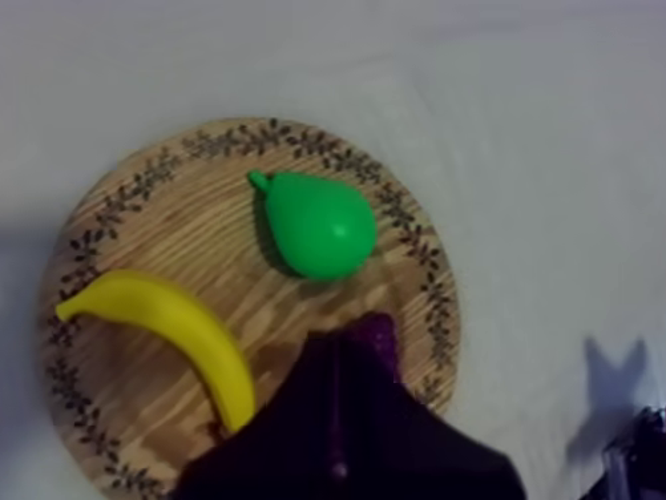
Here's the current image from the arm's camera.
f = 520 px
Looking at this photo, what's the depth of the pear at [321, 226]? 34.6 centimetres
How far is the point at [416, 48] from me, looking through this camera? 46.6 centimetres
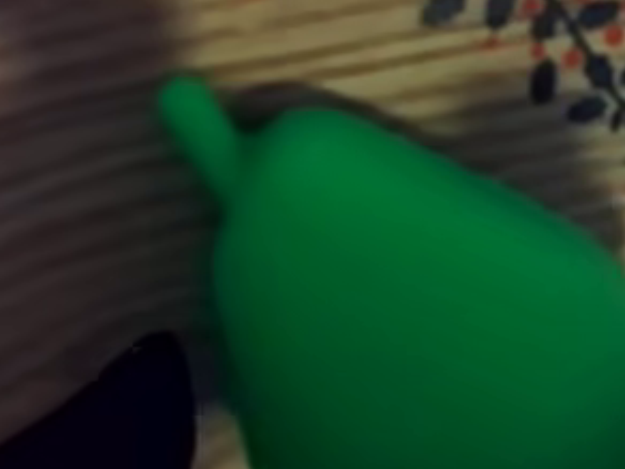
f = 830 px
Looking at this photo, what's the depth of the pear at [429, 380]? 10.4 centimetres
How far is the point at [148, 298] from me, looking through this camera? 14.5 centimetres
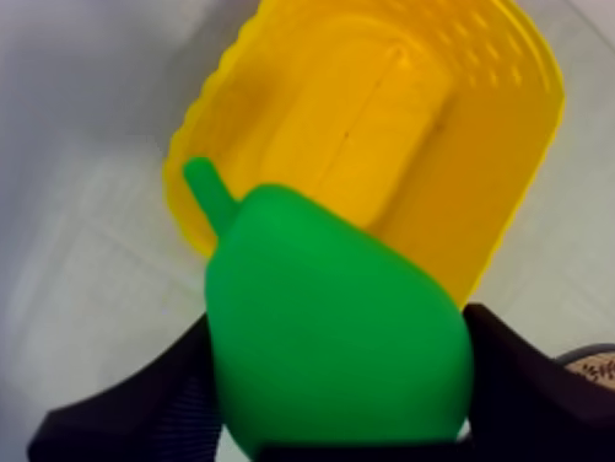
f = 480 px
Looking at this photo, what's the depth of the green pear at [332, 333]? 10.5 centimetres
How far is the yellow basket at [416, 134] from me, looking through this camera? 35.7 centimetres
